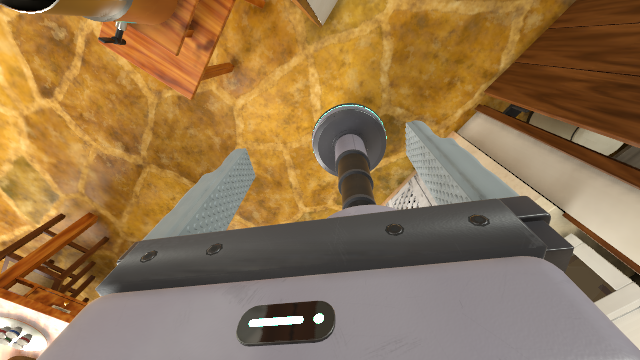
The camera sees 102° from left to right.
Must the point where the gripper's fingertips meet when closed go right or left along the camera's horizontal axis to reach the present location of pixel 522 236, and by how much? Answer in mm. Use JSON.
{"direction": "right", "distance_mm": 41}

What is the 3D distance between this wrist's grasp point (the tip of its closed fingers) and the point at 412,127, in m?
0.059

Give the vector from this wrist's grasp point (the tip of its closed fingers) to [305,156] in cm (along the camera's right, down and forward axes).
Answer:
(-10.4, -14.1, 159.8)

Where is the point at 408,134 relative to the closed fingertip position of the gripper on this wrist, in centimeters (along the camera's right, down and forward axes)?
(5.2, -0.9, -1.9)

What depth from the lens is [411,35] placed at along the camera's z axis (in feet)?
4.656

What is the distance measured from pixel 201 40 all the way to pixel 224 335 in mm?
1157

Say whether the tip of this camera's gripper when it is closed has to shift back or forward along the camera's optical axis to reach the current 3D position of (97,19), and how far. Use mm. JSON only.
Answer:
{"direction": "forward", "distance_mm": 449}

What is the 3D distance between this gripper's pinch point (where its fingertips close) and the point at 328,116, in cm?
124.6

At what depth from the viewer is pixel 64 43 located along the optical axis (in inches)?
59.62

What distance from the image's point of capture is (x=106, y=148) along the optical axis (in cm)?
182.0

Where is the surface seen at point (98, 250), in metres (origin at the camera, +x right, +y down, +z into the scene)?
(-1.952, 0.621, 2.290)

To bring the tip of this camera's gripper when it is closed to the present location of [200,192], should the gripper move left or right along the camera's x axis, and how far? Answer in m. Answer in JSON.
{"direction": "left", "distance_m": 0.065}

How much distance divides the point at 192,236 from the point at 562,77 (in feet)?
5.091

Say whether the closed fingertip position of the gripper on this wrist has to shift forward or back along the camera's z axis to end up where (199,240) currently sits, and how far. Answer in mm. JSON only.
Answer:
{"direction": "back", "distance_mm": 105}

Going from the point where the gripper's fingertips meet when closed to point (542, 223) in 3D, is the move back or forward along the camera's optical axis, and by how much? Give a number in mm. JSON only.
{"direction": "back", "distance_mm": 109}

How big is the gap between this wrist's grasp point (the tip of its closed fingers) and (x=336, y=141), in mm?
1252

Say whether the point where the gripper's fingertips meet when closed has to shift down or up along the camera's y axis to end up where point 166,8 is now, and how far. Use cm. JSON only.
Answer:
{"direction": "up", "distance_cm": 47.1}

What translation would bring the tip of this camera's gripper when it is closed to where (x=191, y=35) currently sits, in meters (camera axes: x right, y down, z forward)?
(-0.477, -0.512, 0.772)

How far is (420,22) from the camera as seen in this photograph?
138.9 cm

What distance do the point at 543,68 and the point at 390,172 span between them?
0.940 metres
